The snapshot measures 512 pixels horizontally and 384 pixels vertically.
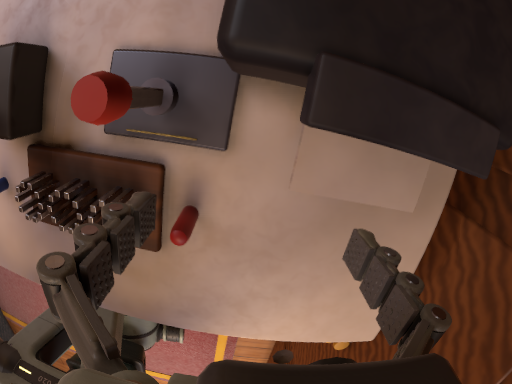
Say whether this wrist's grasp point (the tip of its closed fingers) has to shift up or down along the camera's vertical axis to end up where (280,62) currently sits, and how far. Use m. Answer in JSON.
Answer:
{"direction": "up", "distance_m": 0.122}

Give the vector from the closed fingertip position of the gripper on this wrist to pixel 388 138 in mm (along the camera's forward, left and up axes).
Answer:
(41, -107, 65)

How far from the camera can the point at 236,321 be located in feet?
1.48

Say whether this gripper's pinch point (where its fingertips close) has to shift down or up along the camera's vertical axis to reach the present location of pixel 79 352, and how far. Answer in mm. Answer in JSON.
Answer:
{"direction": "down", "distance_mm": 21}

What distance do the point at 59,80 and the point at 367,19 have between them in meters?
0.41

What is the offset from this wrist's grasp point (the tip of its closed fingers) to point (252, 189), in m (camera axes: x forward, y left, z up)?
(0.213, 0.004, 0.025)

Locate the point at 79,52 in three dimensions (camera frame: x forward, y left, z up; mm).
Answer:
(282, 258, 204)

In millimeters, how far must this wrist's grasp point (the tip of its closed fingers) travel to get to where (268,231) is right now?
240

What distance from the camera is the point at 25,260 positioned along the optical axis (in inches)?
15.99

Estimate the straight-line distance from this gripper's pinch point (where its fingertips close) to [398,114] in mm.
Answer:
147

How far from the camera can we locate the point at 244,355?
1.62m

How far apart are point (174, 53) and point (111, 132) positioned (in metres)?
0.14

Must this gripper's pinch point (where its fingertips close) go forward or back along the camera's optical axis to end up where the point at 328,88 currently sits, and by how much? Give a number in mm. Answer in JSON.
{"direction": "forward", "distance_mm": 28}

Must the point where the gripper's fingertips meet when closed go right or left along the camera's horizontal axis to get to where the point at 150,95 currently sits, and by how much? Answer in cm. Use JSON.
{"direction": "left", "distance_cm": 10.2}

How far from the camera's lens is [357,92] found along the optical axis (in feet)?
0.58

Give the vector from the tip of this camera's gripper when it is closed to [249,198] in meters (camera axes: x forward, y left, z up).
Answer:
(0.217, 0.008, 0.012)

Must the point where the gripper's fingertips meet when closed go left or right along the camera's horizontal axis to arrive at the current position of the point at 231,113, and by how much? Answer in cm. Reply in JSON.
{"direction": "left", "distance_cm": 3.0}

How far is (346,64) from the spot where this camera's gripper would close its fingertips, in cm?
13.6

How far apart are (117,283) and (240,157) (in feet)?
1.08

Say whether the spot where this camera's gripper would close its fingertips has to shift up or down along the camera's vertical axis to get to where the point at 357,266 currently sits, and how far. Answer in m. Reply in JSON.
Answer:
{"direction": "down", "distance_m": 0.020}
